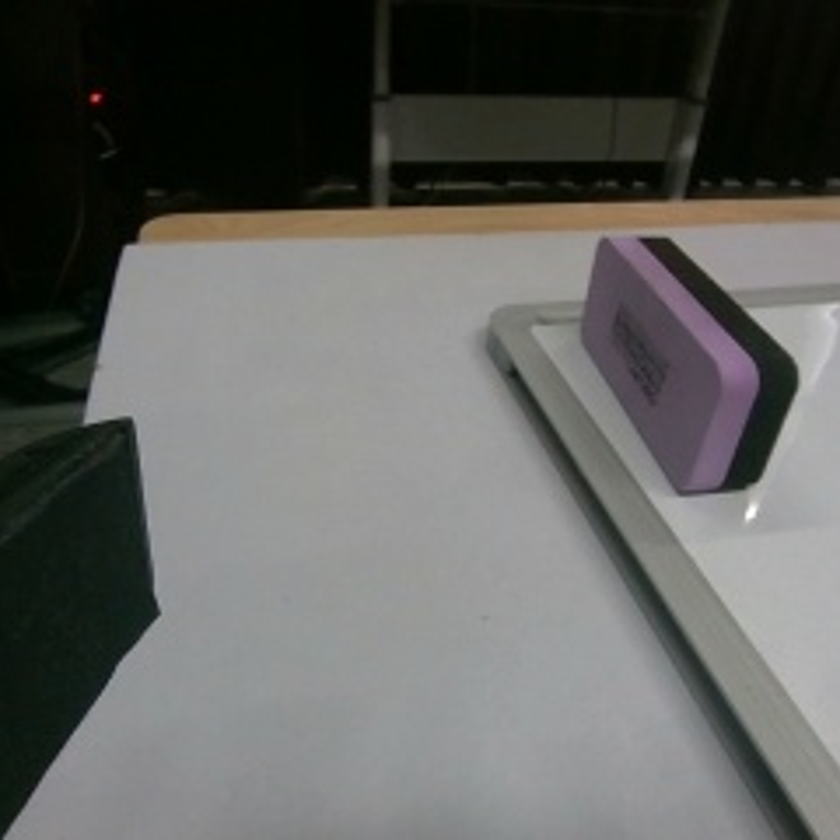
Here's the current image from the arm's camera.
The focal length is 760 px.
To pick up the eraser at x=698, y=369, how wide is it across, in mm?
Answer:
The eraser at x=698, y=369: about 55mm.
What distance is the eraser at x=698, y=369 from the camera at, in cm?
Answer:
The depth is 24.2cm.
